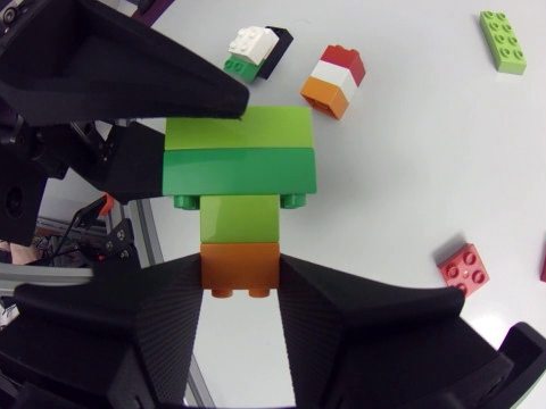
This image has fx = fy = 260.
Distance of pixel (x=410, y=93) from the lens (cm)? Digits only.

19

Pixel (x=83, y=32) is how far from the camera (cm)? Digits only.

6

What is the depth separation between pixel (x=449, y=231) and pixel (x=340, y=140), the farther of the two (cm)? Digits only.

5

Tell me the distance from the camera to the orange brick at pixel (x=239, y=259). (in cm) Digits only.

10

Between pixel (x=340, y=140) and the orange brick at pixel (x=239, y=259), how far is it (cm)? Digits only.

16

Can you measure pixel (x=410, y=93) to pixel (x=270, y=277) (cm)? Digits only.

20

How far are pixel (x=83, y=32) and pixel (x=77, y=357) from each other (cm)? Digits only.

10

